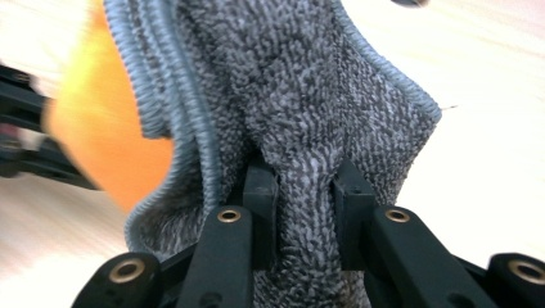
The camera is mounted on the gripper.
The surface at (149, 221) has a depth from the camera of 9 cm.
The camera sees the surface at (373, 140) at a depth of 9 cm.
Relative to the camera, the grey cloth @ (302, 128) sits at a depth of 8 cm.
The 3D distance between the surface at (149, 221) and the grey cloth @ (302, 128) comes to 6 cm.
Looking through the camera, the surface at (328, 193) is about 8 cm away.
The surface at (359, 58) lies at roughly 10 cm from the camera.
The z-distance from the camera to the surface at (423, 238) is 6 cm.
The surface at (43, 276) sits 18 cm from the camera.
